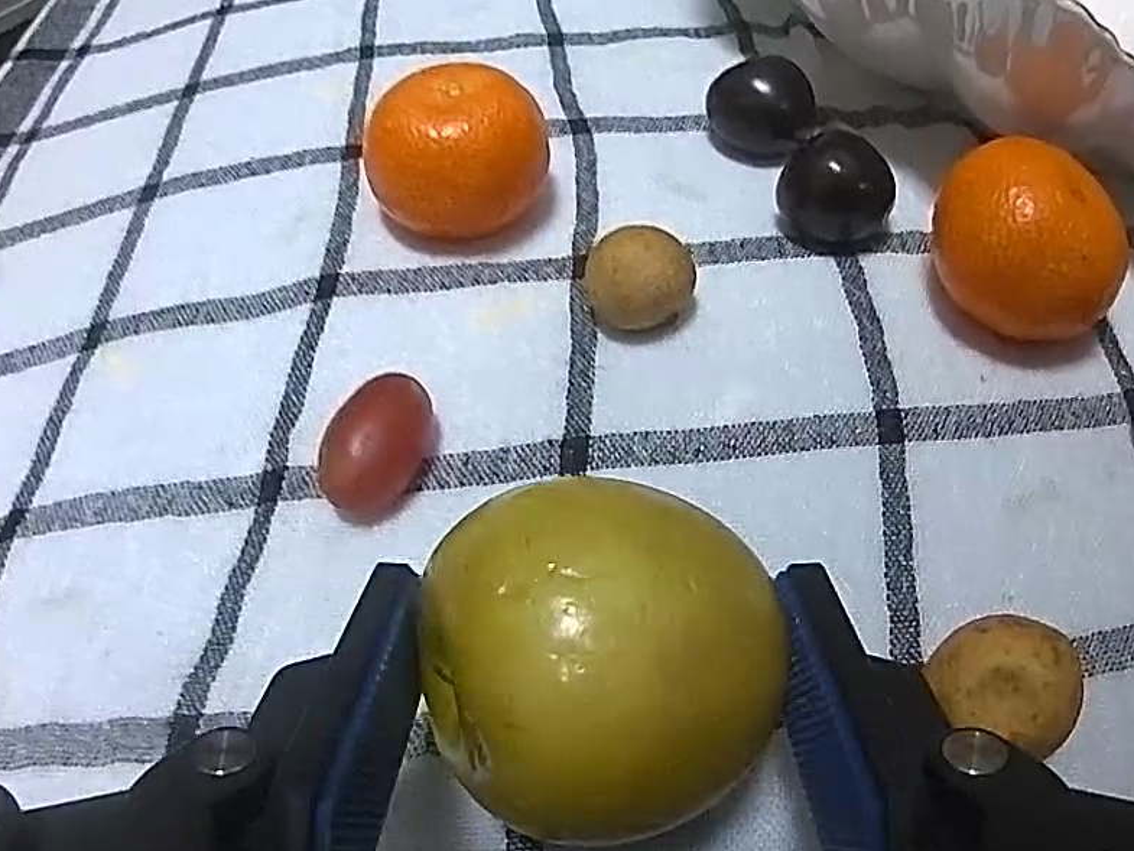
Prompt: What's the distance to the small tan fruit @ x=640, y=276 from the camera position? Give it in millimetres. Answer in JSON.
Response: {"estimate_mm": 180}

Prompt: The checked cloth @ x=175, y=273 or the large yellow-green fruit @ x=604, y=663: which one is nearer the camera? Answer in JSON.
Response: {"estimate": "large yellow-green fruit"}

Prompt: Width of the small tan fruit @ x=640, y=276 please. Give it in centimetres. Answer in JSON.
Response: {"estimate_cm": 2.4}

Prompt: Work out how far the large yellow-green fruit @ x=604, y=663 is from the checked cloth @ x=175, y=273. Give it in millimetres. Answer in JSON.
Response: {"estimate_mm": 168}

